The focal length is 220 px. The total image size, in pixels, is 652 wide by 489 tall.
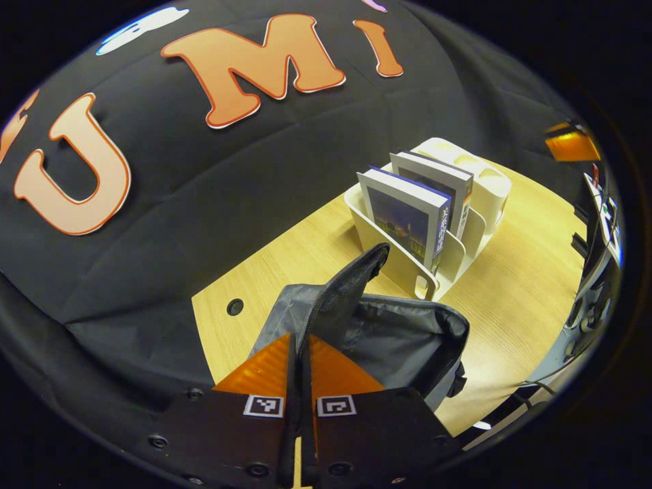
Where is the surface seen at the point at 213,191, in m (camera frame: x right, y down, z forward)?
(-0.252, -0.142, 0.433)

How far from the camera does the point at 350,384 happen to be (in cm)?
8.0

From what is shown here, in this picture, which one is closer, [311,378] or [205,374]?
[311,378]

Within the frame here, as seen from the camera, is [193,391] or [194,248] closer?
[193,391]

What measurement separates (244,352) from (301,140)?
0.603 m

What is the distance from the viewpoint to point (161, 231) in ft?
1.343

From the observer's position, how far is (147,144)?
0.263 m

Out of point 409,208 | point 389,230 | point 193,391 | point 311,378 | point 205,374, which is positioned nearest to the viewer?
point 193,391

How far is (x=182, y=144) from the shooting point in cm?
31.4

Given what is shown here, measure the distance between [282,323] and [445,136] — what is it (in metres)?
0.994

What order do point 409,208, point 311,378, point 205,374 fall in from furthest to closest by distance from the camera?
point 205,374 > point 409,208 > point 311,378

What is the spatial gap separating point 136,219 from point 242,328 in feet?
1.334

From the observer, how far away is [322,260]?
567 mm

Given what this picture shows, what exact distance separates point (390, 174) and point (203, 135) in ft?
1.194

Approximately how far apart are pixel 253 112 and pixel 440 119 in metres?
0.693

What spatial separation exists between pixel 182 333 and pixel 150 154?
2.353 ft

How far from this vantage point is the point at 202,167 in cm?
37.6

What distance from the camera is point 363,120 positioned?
0.500 meters

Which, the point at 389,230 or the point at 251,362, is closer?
the point at 251,362

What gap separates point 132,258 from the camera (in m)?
0.391

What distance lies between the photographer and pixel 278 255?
62.3 cm

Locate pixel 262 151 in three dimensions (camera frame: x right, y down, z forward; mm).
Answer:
(-137, -244, 437)

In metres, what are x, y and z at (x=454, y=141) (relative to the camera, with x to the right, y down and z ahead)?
(0.608, -0.527, 0.760)
